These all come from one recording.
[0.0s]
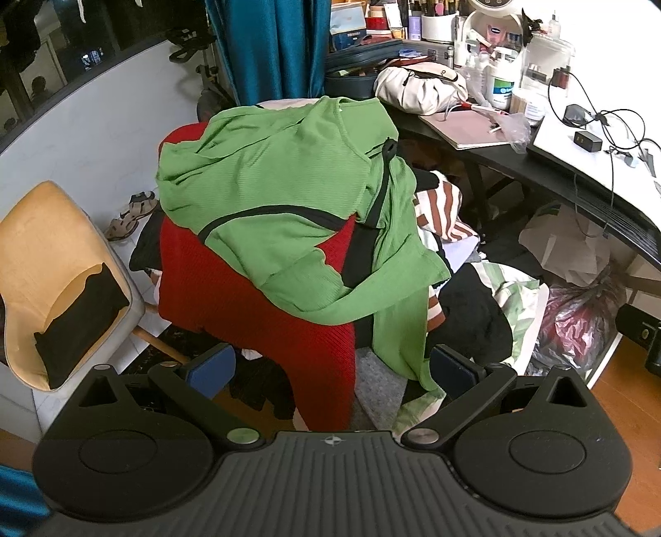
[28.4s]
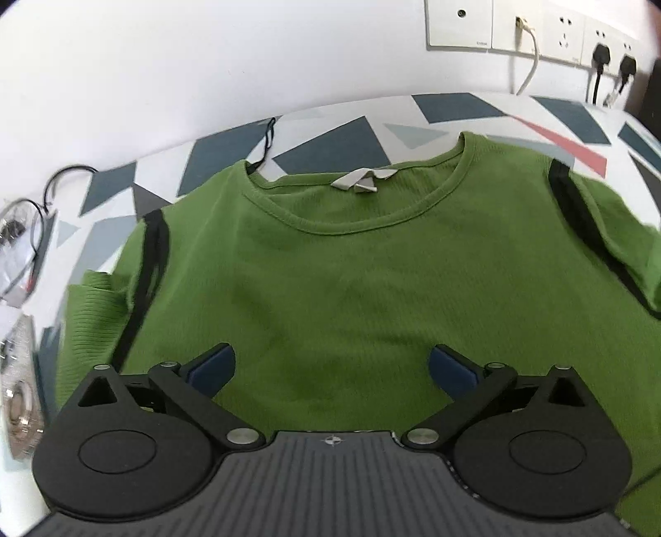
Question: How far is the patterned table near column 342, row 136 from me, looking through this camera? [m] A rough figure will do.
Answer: Maybe 0.28 m.

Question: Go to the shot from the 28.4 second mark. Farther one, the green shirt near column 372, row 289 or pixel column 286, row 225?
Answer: Pixel column 286, row 225 is farther.

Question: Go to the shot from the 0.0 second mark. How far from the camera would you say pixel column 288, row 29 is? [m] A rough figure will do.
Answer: It's 0.59 m away.

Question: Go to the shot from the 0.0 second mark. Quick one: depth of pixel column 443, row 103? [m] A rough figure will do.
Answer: Looks like 0.64 m.

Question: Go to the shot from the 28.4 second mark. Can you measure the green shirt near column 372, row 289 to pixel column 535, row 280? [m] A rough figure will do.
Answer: ~0.10 m

